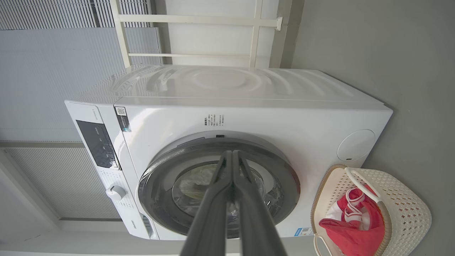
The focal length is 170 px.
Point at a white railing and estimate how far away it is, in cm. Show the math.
Pixel: (255, 21)
Endpoints: (117, 33), (258, 33)
Span in the image = 258 - 117 = 141 px
Physical span ≈ 75.5 cm
Distance from the camera = focal length * physical span / span in the image = 170 * 75.5 / 141 = 91.0 cm
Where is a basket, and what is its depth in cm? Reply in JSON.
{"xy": [406, 215], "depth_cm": 31.6}
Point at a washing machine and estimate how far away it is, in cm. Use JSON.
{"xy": [166, 115], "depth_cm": 38.6}
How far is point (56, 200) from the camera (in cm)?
158.3
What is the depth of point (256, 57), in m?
1.07
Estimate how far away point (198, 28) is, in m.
0.99
